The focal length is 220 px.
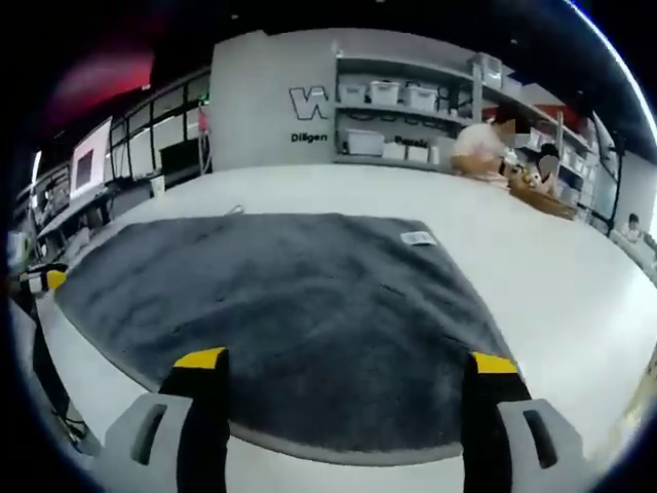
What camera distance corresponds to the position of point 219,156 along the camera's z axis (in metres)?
2.446

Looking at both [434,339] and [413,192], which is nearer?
[434,339]

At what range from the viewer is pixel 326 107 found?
2.259 meters

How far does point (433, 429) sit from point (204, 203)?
61.2 centimetres

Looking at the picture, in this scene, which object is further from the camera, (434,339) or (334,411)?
(434,339)

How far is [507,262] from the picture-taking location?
248 mm

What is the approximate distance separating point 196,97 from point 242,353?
4476 mm

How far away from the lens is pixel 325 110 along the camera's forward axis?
2282 mm

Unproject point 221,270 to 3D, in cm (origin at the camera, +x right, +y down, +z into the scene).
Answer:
(-13.6, 1.7, 21.9)

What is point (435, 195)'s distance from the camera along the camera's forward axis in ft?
1.830

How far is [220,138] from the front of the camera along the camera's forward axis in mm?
2311

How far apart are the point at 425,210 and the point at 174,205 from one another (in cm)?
68.0

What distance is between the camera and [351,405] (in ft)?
0.345

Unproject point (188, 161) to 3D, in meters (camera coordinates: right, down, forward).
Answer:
(-2.531, -1.551, 2.694)

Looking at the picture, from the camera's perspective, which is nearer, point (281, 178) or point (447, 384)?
point (447, 384)

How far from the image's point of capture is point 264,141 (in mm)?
2454

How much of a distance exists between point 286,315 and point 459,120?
2497 millimetres
